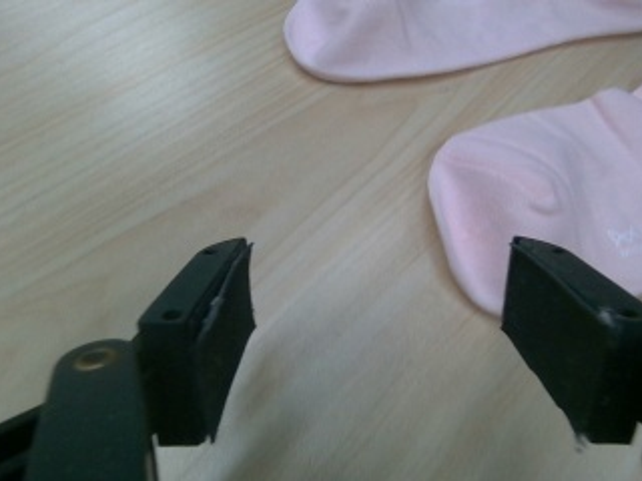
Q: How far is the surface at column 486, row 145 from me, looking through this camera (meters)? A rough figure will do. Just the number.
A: 0.17
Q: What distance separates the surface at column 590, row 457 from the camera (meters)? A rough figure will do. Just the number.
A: 0.12
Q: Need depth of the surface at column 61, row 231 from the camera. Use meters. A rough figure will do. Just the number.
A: 0.15
